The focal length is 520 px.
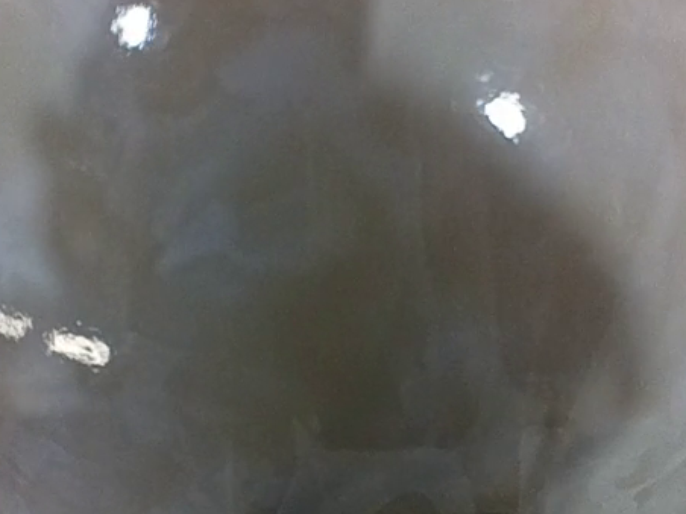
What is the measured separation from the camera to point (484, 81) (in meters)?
0.07

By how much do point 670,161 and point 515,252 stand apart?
1.14 inches

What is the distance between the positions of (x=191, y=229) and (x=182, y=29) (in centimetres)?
2.9

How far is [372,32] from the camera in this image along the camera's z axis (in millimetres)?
65

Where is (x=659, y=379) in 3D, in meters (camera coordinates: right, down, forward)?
(0.057, 0.021, 0.079)

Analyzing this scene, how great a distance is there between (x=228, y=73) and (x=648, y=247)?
0.07m

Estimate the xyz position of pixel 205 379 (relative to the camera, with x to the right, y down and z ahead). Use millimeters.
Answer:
(-23, 20, 83)

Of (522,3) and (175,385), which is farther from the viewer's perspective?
(175,385)

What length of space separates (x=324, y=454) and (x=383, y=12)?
7.1cm

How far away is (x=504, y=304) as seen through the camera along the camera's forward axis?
0.08 metres

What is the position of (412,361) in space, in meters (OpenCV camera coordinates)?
(0.011, 0.016, 0.080)

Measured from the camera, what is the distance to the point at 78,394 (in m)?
0.09

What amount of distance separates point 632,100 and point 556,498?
0.07 metres

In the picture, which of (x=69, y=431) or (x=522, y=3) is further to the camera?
(x=69, y=431)

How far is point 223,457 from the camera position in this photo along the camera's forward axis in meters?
0.09

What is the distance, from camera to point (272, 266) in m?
0.08

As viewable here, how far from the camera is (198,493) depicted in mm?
91

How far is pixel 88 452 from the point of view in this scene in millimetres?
90

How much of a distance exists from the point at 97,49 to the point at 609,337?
0.302ft

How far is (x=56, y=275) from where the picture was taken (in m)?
0.08
